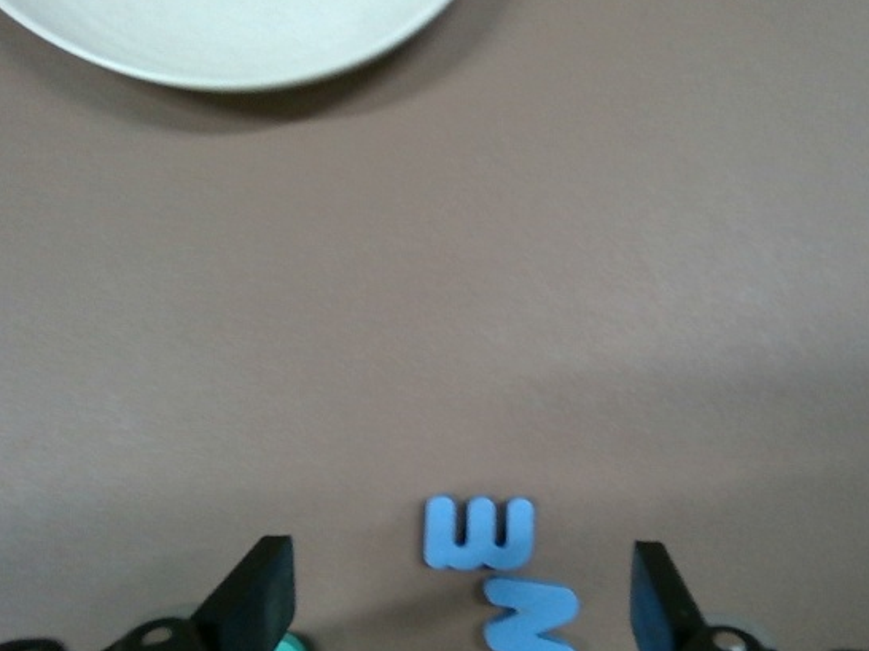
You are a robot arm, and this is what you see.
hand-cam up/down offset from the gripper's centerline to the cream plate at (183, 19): up by 0.172 m
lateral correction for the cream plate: left
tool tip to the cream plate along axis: 0.069 m
